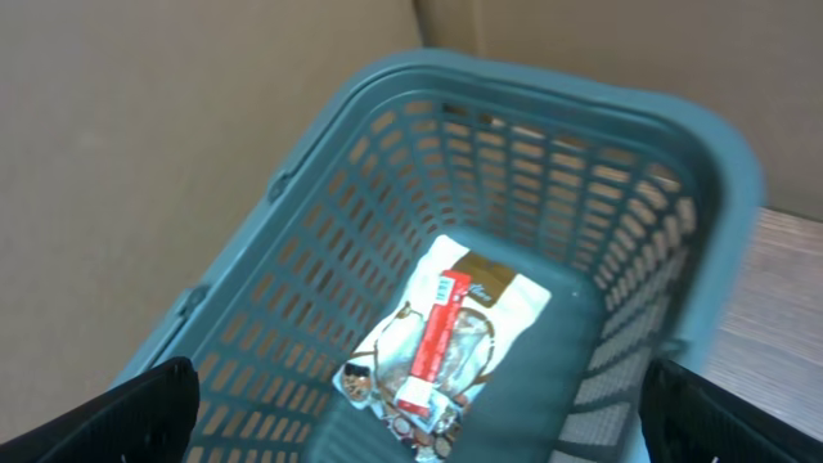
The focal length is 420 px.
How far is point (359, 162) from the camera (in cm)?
37.2
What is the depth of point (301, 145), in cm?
33.0
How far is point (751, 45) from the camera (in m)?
0.377
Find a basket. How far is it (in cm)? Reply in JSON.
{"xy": [584, 178], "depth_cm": 34.7}
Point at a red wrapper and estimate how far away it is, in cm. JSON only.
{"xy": [453, 284], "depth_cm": 47.5}
